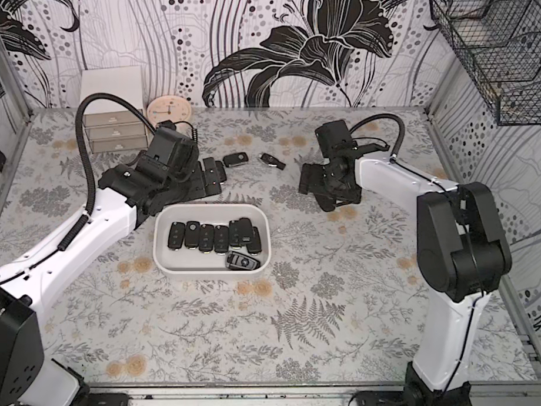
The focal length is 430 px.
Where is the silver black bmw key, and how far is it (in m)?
(235, 260), 0.927 m
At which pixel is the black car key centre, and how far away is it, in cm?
(221, 235), 96.0 cm
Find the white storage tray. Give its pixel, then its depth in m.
(186, 260), 0.943 m
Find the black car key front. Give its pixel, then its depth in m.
(206, 232), 0.968 m
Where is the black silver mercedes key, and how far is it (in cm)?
(269, 159), 110.7 cm
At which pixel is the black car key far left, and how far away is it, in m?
(254, 246), 0.953 m
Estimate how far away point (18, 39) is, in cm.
108.5
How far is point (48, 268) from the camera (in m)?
0.469
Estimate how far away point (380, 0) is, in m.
1.024
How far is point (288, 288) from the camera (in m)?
0.906
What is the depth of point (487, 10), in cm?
99.5
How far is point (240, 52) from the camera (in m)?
1.142
